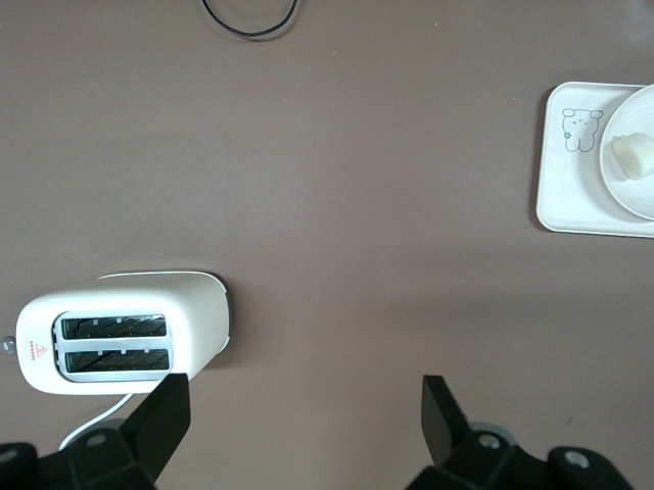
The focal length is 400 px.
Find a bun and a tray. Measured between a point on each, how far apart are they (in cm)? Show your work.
Bun: pixel (633, 155), depth ≈ 58.9 cm
Tray: pixel (562, 195), depth ≈ 59.8 cm
Difference across the image ≈ 11.7 cm
Depth difference = 59.8 − 58.9 = 0.9 cm
Straight-line distance = √(difference across the image² + depth difference²) = √(11.7² + 0.9²) = 11.7 cm
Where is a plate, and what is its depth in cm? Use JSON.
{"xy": [625, 197], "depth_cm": 59.7}
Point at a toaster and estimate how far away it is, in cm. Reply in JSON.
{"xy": [195, 307], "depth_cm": 49.9}
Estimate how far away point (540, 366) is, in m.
0.62
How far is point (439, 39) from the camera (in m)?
0.59
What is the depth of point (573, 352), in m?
0.62
